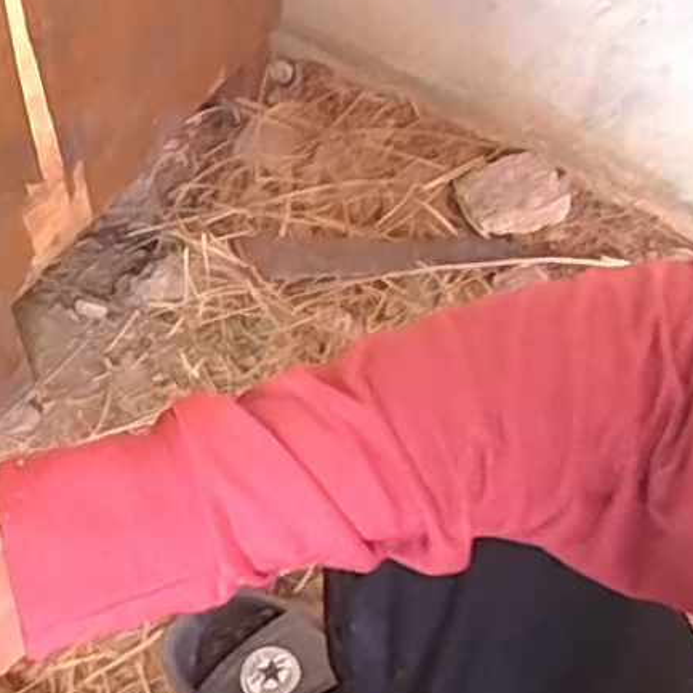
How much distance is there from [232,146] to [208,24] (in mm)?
198

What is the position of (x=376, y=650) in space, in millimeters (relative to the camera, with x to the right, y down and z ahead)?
(13, 127, 405)

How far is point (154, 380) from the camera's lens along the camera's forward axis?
35.59 inches

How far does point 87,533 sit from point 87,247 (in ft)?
2.65

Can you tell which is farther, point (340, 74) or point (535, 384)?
point (340, 74)

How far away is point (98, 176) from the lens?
0.81 m

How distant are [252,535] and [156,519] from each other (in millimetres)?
29

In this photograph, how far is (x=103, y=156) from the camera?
0.80 metres

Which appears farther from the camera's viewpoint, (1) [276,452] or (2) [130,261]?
(2) [130,261]

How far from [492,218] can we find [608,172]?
12.6 cm

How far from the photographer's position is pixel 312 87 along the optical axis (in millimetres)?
1081

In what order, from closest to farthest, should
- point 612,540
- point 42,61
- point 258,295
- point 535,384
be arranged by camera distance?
point 535,384, point 612,540, point 42,61, point 258,295

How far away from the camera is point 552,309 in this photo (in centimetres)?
31.5

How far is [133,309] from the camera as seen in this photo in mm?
953

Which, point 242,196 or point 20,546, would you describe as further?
point 242,196

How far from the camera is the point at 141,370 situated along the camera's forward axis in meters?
0.91

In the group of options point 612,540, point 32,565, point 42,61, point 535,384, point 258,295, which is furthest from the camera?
point 258,295

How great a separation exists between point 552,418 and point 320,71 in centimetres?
86.1

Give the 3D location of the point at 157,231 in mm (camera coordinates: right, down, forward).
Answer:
(-200, -122, 1010)

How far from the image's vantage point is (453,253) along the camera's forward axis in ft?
3.23

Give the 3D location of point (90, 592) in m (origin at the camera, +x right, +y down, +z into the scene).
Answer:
(-0.073, 0.070, 0.273)

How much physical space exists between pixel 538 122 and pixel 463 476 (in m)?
0.75

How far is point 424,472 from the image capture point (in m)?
0.30
